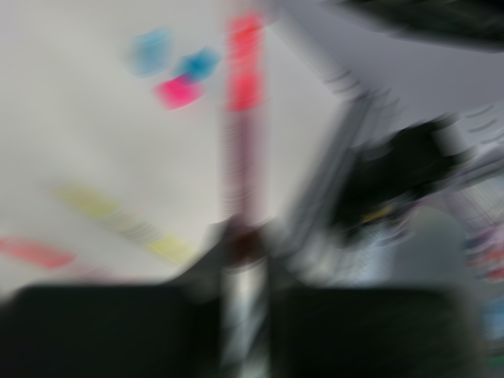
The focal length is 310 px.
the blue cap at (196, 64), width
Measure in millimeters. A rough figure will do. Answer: Measured across, the blue cap at (196, 64) comes to 26 mm.
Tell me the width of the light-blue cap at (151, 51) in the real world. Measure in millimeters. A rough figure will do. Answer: A gripper closing on the light-blue cap at (151, 51) needs an opening of about 22 mm.
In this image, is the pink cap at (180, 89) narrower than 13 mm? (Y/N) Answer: N
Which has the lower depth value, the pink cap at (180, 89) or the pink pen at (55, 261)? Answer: Checking the pink cap at (180, 89) against the pink pen at (55, 261), the one with less depth is the pink pen.
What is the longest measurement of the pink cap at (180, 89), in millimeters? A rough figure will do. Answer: The longest visible dimension of the pink cap at (180, 89) is 36 mm.
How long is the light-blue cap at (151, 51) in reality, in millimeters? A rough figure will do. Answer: Tip to tip, the light-blue cap at (151, 51) measures about 47 mm.
